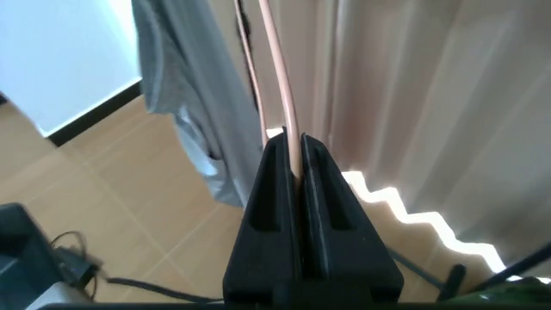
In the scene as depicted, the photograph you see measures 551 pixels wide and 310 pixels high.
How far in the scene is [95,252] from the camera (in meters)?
1.252

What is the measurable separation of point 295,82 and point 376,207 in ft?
1.889

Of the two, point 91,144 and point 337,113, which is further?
point 91,144

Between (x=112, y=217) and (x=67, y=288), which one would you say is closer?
(x=67, y=288)

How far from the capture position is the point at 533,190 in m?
0.776

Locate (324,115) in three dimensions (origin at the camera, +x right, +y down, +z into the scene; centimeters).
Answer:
(17.8, -14.4, 101.6)

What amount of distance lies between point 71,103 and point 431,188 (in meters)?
1.990

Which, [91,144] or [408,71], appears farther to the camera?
[91,144]

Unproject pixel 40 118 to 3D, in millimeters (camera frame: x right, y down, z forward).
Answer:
(-1387, -222, 1643)

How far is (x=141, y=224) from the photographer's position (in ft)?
4.282

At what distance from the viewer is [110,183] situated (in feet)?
4.839

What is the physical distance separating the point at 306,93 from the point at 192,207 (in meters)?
0.750

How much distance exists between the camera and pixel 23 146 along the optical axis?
1743mm

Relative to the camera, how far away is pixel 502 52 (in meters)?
0.579

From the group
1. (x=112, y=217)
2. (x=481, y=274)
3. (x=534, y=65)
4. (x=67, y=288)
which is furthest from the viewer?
(x=112, y=217)

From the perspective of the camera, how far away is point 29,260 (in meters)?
0.410

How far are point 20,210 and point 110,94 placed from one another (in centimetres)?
160.6

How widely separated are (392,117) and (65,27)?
1.694 m

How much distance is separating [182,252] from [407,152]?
0.965 meters

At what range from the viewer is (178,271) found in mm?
1147

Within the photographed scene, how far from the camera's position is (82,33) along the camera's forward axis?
1.539 meters

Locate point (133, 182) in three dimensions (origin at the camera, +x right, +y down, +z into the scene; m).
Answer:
(-0.736, 0.136, 1.454)

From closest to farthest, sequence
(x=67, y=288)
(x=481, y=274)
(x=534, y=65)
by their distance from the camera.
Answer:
(x=67, y=288)
(x=534, y=65)
(x=481, y=274)
